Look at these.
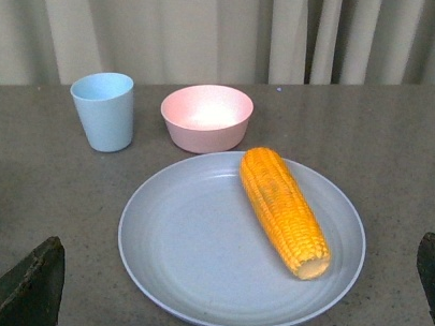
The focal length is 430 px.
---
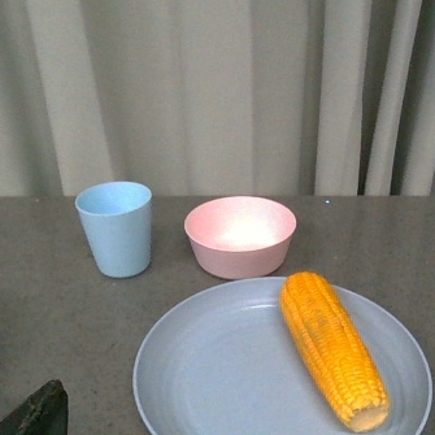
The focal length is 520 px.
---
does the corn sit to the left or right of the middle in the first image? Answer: right
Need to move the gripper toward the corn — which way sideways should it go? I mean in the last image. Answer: right
